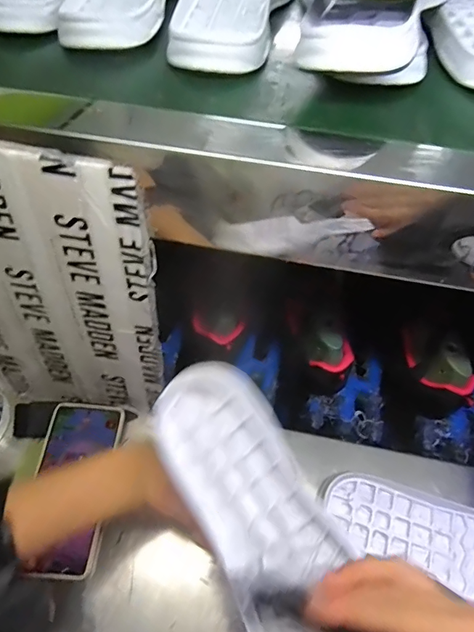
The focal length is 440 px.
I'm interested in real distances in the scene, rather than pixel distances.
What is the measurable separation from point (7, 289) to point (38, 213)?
0.11m

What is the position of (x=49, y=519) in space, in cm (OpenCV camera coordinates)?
(-14.5, 15.6, 35.1)

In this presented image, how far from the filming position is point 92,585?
0.45 m

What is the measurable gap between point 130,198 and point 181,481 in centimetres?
21.6

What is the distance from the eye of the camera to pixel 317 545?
314 millimetres

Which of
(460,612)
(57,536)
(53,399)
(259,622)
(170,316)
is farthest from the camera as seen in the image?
(170,316)

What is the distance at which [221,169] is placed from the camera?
0.63 metres

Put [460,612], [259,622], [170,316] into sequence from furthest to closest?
[170,316] > [259,622] > [460,612]

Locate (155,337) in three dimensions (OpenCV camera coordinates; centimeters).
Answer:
(-7.7, 2.0, 41.7)

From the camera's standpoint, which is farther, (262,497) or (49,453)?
(49,453)

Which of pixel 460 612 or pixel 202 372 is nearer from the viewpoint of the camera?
pixel 460 612

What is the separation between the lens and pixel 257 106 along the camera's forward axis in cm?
32.2

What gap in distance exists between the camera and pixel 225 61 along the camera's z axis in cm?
32.8

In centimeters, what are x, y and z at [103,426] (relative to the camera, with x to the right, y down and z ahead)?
(-15.0, 12.5, 50.9)

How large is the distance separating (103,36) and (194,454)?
13.33 inches

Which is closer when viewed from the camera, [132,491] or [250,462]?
[250,462]

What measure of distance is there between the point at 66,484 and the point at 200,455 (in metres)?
0.11

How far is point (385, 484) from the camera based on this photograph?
48.6 centimetres

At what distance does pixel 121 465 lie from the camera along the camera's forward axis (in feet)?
1.25

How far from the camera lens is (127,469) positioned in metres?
0.38

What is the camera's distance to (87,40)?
0.35 metres

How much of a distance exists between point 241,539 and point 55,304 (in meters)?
0.25

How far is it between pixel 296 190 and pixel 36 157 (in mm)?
426
